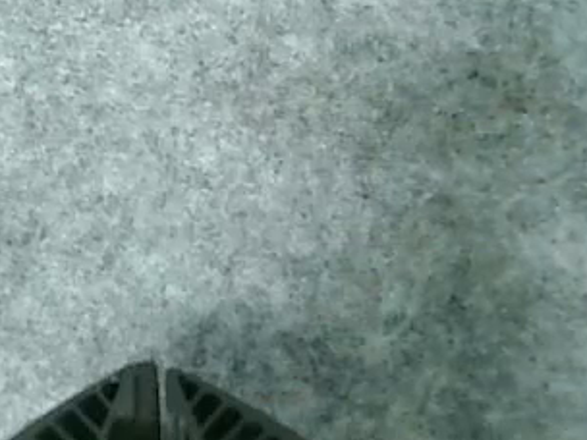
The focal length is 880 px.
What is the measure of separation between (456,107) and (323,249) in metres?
0.038

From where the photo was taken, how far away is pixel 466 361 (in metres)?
0.168

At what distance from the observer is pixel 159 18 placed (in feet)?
0.551

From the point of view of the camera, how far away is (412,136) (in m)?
0.173

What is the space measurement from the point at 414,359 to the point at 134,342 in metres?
0.052

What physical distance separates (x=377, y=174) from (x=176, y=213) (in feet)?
0.128

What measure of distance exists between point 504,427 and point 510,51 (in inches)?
2.82

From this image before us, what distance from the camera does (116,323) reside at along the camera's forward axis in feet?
0.529

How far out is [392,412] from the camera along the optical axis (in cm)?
16.6

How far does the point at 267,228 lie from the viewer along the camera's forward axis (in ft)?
0.549

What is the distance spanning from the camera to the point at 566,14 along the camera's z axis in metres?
0.180

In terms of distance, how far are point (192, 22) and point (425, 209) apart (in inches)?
2.26

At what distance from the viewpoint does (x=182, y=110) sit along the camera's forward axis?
6.56 inches

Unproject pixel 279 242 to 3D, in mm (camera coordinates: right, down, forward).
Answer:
(-3, 4, 167)

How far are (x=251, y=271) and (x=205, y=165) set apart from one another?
0.072ft

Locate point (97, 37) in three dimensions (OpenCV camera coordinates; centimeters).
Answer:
(-3.7, -3.5, 16.6)

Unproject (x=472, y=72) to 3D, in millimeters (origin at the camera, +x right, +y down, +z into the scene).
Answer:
(34, -29, 176)

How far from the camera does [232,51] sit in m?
0.169
